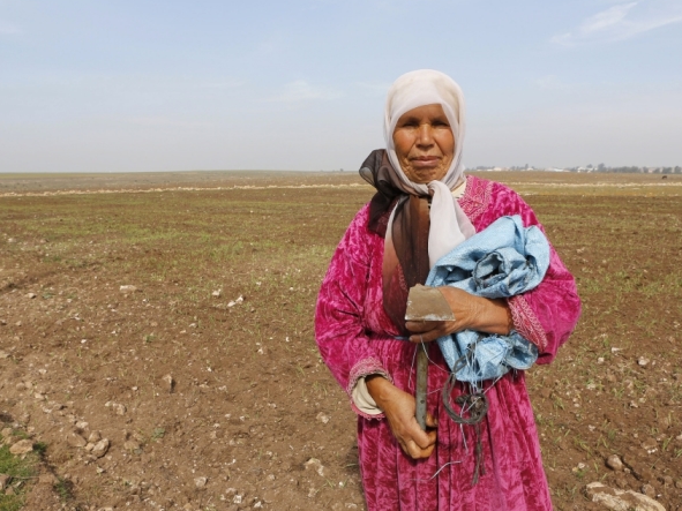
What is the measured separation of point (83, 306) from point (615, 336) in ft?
19.4

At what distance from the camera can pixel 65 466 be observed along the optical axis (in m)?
3.04

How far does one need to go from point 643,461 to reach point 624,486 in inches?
12.2

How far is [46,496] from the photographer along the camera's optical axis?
2735 millimetres

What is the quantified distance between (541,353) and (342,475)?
210 cm

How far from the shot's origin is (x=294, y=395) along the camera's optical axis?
3.93 metres

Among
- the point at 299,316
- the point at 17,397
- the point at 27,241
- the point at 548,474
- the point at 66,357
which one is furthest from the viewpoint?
the point at 27,241

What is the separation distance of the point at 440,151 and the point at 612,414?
3.03 metres

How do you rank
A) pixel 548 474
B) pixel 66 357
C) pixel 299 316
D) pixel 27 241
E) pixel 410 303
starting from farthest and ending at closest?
pixel 27 241, pixel 299 316, pixel 66 357, pixel 548 474, pixel 410 303

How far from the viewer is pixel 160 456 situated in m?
3.18

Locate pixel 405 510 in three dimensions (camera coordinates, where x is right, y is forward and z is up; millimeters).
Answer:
(192, 1463, -758)

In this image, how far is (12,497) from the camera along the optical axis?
2.72m

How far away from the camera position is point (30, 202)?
23.3 meters

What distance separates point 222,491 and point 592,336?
12.3ft

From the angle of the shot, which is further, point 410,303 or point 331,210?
point 331,210

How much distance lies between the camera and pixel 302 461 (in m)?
3.10

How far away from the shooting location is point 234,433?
3417mm

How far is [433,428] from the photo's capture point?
134cm

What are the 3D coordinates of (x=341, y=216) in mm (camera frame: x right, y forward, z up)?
(6, 16510, 1310)

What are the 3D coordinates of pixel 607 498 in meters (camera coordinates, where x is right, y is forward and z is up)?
(1.42, 2.59, -1.30)

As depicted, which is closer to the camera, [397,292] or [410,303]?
[410,303]

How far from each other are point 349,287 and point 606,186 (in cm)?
4547

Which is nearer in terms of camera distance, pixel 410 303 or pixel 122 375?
pixel 410 303
